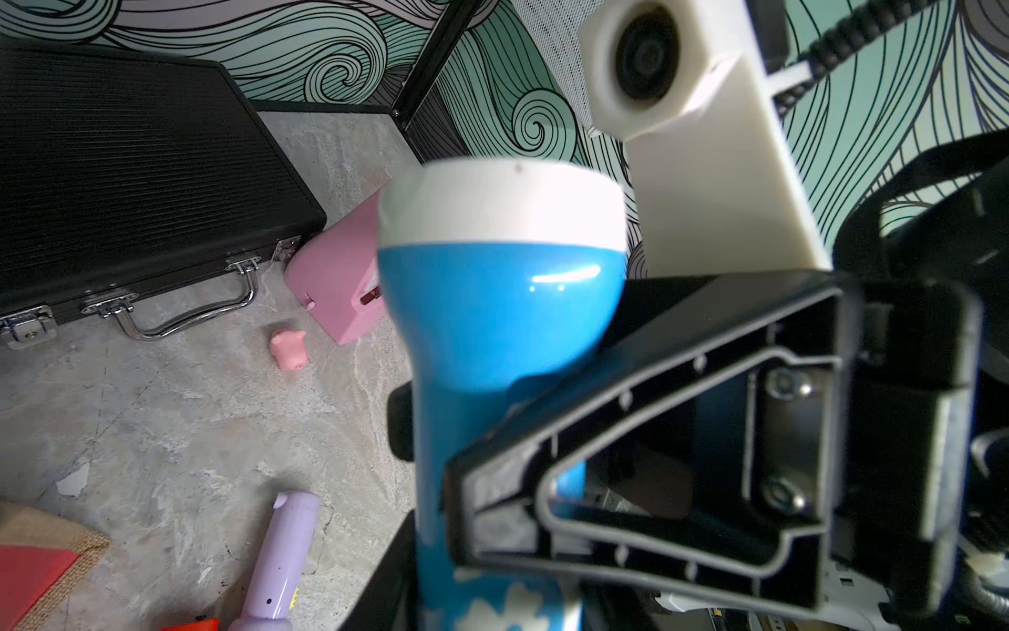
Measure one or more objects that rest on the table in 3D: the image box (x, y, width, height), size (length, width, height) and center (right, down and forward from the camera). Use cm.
small pink pig figurine: [270, 329, 38, 42], [4.1, 3.0, 2.3], [-23.3, 3.6, 37.4] cm

